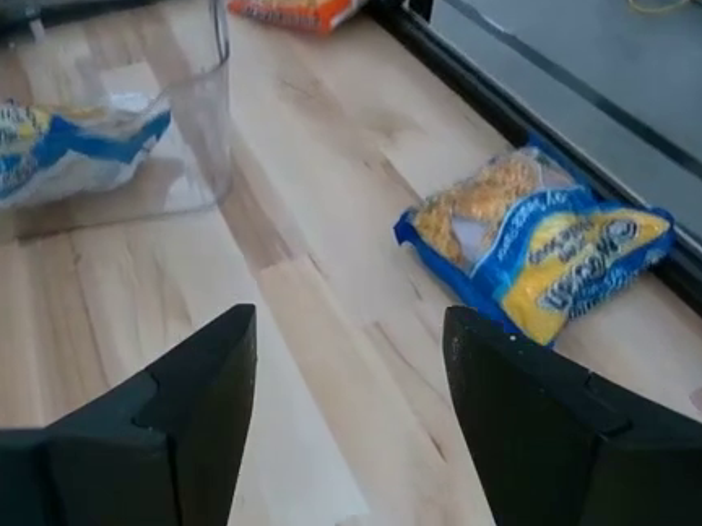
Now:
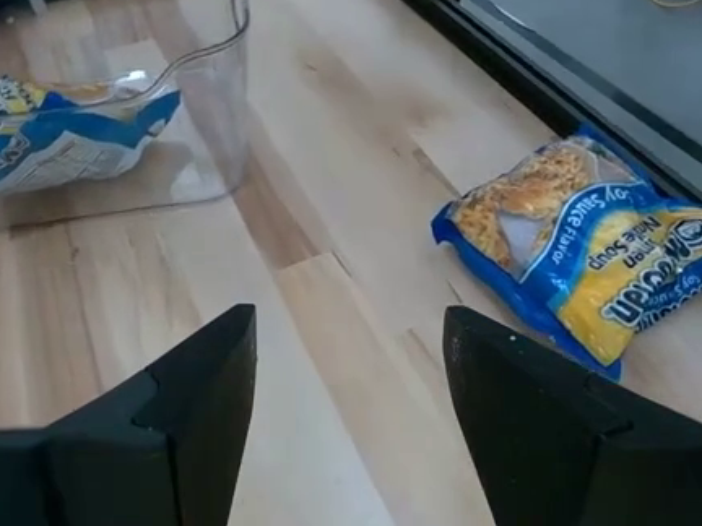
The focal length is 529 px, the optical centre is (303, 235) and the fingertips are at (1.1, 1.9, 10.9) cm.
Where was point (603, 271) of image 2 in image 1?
[541, 266]
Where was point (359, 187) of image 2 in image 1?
[332, 196]
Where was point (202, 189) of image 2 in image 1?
[191, 199]
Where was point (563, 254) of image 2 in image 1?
[506, 251]
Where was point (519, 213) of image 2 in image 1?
[469, 216]
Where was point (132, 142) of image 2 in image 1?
[128, 158]
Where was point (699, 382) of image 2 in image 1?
[624, 361]
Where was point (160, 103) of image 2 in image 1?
[152, 123]
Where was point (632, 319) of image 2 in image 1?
[563, 307]
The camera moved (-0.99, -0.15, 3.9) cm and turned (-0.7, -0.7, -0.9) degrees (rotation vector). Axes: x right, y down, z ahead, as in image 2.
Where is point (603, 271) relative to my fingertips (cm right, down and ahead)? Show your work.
Match in image 1: (541, 266)
Lens distortion: small
Corrected for the turn = (541, 266) rotated by (0.7, 0.7, 0.9) degrees = (548, 263)
Parallax in x = 548 − 603 = -55 px
Pixels from centre = 548 − 303 = 245 px
Depth = (focal length × move right − pixels from centre × move ahead) / parallax = (529 × (-0.99) − 245 × 3.9) / (-55) = (-523.71 − 955.5) / (-55) = -1479.21 / (-55) = 26.9 cm
Right of the camera ≈ 15.4 cm
Down from the camera ≈ 1.9 cm
Offset = (right, down, depth) − fingertips = (15.4, 1.9, 26.9) − (1.1, 1.9, 10.9) = (14.3, 0.0, 16.0) cm
Between the fingers? no
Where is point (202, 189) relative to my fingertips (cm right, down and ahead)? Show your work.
Match in image 1: (191, 199)
Lens distortion: small
Corrected for the turn = (191, 199) rotated by (0.7, 0.7, 0.9) degrees = (198, 191)
Parallax in x = 198 − 202 = -4 px, too small to triangulate
Estimated depth ≈ 33.5 cm
Right of the camera = (x − centre x) × depth / focal length = (202 − 303) × 33.5 / 529 = -6.4 cm
Down from the camera = (y − centre y) × depth / focal length = (189 − 235) × 33.5 / 529 = -2.9 cm
Offset = (right, down, depth) − fingertips = (-6.4, -2.9, 33.5) − (1.1, 1.9, 10.9) = (-7.5, -4.8, 22.6) cm
Between the fingers? no
